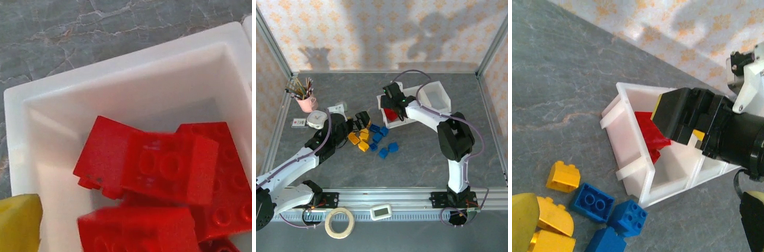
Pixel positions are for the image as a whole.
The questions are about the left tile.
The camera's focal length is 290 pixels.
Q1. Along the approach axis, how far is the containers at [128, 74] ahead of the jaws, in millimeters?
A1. 60 mm.

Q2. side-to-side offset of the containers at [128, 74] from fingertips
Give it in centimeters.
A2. Left by 1.2 cm.

